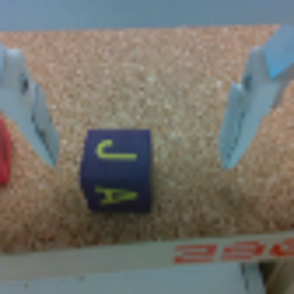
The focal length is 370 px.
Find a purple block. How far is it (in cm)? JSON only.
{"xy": [117, 173], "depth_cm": 17.4}
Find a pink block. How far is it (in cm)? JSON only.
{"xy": [8, 152], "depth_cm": 22.1}
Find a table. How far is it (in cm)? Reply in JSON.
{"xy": [166, 71], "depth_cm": 27.7}
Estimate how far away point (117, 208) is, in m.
0.200
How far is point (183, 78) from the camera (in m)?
0.270
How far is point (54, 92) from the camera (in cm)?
26.8
